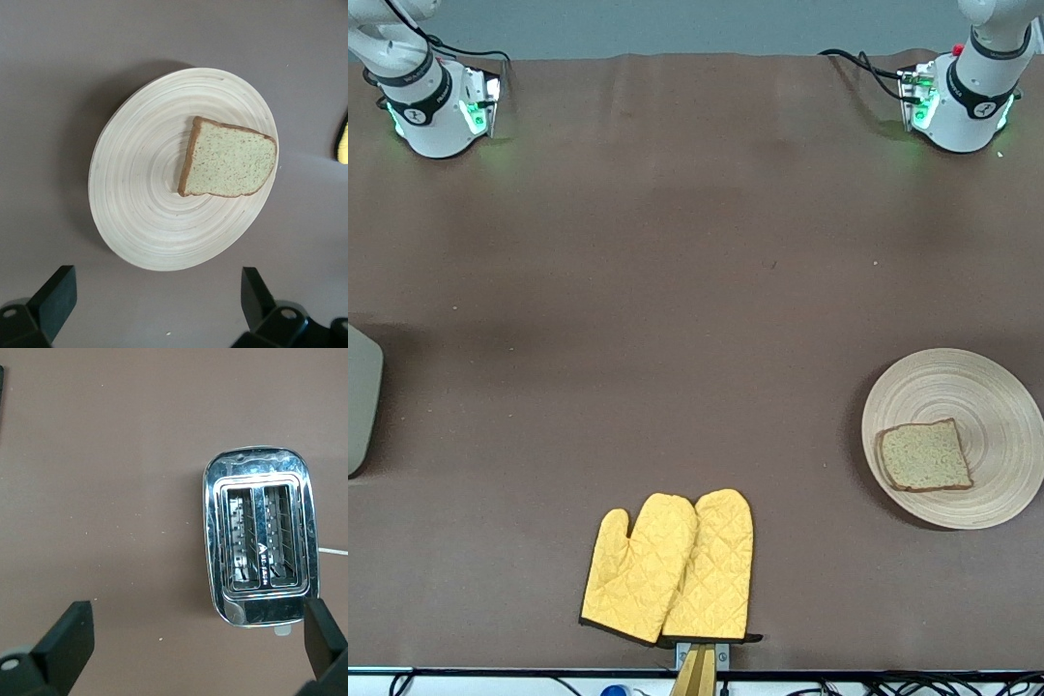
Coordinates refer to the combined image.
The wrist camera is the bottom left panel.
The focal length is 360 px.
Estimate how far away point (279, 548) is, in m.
0.59
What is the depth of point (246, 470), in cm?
49.4
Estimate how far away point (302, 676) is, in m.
0.65
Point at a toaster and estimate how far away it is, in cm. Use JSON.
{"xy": [262, 534], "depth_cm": 49.2}
